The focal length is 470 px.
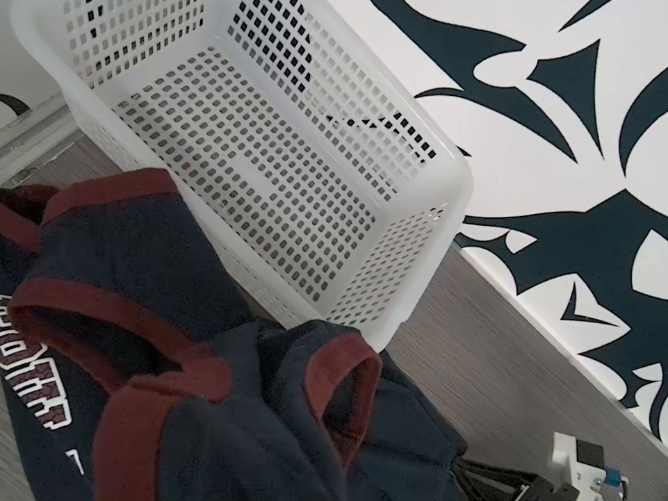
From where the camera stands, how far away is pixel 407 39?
0.52m

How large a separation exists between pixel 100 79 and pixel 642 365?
0.71 metres

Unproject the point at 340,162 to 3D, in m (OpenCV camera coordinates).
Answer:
(0.007, -0.092, 0.551)

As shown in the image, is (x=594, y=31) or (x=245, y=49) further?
(x=245, y=49)

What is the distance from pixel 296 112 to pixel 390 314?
26.6cm

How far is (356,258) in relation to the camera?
514 mm

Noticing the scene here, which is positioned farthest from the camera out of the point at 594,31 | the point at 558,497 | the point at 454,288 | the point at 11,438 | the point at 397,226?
the point at 454,288

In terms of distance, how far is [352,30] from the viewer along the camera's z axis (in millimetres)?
492

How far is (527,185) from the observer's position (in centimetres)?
55.3

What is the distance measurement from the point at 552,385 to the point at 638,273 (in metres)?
0.16

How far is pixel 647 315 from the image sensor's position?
1.904 ft

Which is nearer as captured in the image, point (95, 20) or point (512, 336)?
point (95, 20)

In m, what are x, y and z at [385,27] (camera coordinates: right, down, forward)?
(0.053, -0.217, 0.517)

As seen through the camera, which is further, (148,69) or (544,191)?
(544,191)

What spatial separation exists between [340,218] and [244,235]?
0.12m

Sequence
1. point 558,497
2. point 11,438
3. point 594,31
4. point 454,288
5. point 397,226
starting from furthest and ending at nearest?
point 454,288 > point 397,226 > point 594,31 > point 558,497 > point 11,438

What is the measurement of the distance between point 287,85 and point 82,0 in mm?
221

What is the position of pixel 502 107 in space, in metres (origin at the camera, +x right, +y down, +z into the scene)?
(0.175, -0.138, 0.514)

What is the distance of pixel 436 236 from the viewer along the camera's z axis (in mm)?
446

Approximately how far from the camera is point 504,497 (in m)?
0.39

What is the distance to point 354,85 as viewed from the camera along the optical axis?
0.51 meters

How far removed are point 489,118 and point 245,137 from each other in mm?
263

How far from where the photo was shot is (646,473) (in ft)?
2.04
